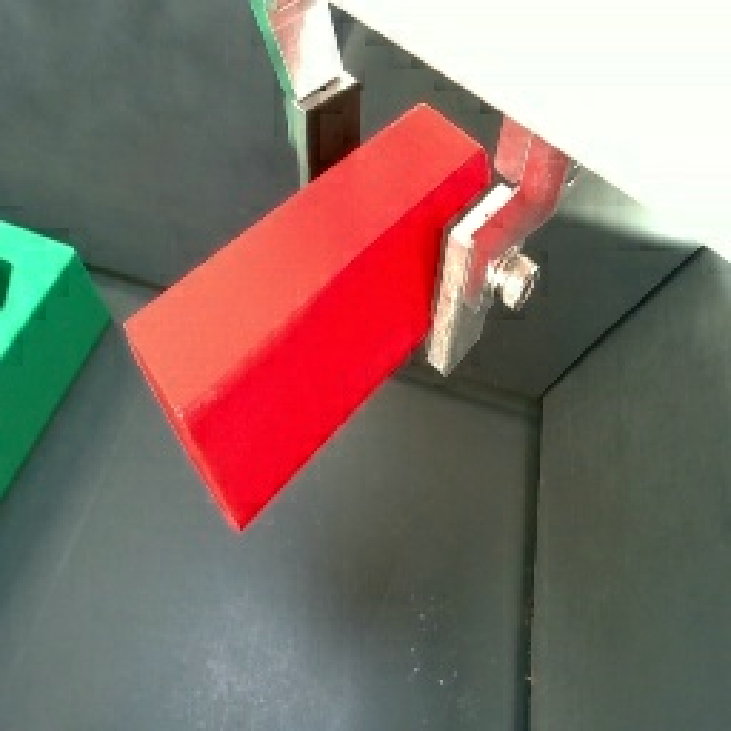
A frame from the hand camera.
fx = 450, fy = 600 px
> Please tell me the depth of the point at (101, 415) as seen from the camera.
About 280 millimeters
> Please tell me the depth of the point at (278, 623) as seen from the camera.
About 230 millimeters
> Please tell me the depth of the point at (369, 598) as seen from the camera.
About 235 millimeters
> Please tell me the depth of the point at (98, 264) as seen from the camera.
About 323 millimeters
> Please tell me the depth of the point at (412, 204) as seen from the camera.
About 118 millimeters
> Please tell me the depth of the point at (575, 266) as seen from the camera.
About 255 millimeters
